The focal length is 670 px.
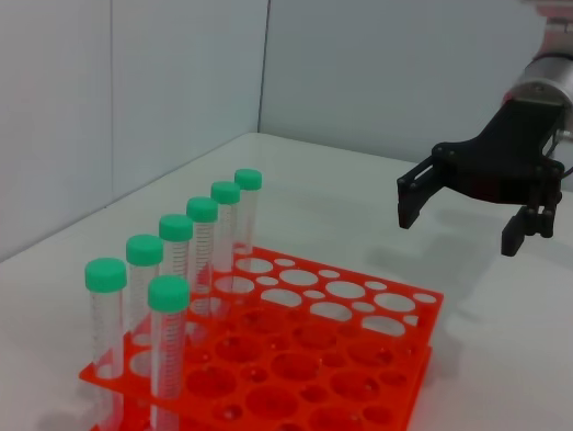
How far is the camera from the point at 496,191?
0.486m

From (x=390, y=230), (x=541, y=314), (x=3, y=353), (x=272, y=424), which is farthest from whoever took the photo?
(x=390, y=230)

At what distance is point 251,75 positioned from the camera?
965 mm

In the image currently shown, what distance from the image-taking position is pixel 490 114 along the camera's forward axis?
35.66 inches

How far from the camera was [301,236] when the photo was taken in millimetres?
686

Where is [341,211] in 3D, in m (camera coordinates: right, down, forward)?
(0.062, -0.005, 0.760)

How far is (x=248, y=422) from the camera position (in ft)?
1.114

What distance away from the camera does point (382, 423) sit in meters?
0.364

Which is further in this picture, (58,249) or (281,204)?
(281,204)

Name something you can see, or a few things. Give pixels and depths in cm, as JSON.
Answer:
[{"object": "rack", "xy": [288, 375], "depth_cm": 38.7}]

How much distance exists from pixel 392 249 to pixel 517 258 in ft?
0.433

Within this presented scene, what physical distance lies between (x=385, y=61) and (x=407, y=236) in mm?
317

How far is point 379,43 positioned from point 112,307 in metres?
0.683

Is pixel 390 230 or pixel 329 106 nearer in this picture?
pixel 390 230

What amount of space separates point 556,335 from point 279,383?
0.994 ft

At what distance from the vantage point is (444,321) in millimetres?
566

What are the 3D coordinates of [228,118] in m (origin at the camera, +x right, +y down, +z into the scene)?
(-0.081, -0.134, 0.927)

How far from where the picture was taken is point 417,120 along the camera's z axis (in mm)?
941
